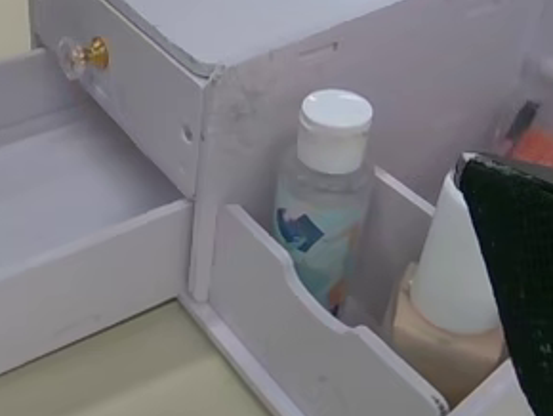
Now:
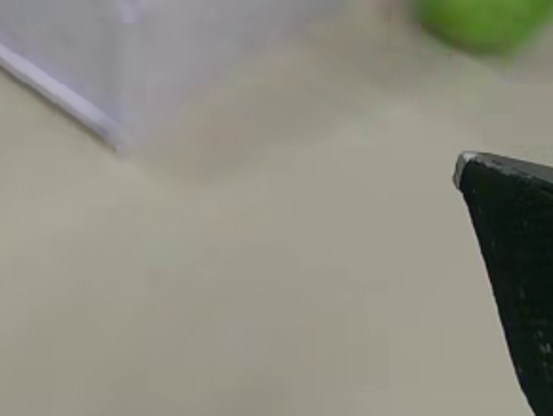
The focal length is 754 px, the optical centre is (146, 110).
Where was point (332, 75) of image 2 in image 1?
out of view
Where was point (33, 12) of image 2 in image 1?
[309, 360]
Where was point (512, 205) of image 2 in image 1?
on the gripper
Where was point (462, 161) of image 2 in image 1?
on the gripper
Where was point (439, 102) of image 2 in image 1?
out of view
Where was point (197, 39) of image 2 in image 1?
out of view
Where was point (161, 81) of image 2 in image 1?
out of view
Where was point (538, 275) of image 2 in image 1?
on the gripper
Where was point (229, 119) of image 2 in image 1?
out of view
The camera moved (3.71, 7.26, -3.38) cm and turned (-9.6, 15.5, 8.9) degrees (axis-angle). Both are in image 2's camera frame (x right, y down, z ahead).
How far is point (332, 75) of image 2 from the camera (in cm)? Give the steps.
Same point in image 1: out of view, so can't triangulate
Depth by eye ~ 34.4 cm
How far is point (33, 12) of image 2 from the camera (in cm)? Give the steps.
Same point in image 1: (309, 360)
Lens distortion: small
Corrected for the turn = (309, 360) rotated by (9.6, -15.5, -8.9) degrees = (125, 210)
Shift in y = 210 - 12 = 198 px
Pixels from centre = 210 - 110 = 100 px
Depth = (focal length * move down - pixels from centre * move ahead) / shift = (754 * 7.26 - 100 * (-3.38)) / 198 = (5474.04 - (-338)) / 198 = 5812.04 / 198 = 29.4 cm
